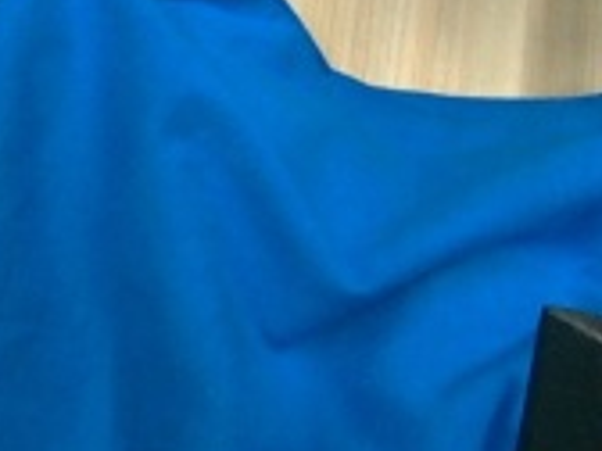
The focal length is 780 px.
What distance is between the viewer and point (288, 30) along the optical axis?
0.608 ft

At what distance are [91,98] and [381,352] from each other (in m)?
0.073

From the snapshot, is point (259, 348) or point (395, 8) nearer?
point (259, 348)

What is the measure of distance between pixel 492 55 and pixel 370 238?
0.073m

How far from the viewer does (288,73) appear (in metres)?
0.184

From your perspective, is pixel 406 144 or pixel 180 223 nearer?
pixel 180 223

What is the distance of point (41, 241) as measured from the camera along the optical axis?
139 mm

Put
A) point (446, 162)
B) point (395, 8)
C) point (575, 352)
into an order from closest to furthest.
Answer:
point (575, 352), point (446, 162), point (395, 8)

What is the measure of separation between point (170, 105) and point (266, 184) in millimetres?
24

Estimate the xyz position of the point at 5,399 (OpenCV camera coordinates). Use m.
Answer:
(-0.051, 0.030, 0.126)

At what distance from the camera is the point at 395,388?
14.8 centimetres

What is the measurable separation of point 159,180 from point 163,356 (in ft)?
0.107

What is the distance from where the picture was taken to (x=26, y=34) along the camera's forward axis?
138 mm

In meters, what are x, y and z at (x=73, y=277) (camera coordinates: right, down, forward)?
(-0.042, 0.009, 0.139)

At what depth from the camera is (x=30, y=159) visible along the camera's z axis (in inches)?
5.49

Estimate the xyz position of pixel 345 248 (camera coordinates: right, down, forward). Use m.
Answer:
(0.008, 0.005, 0.158)

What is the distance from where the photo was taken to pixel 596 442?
90mm

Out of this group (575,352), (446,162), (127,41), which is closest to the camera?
(575,352)

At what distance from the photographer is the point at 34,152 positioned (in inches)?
5.50

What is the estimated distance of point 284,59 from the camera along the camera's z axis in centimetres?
18.4

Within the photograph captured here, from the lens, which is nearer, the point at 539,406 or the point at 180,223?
the point at 539,406

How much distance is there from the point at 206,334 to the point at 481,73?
0.351ft

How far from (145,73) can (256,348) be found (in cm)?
5.6
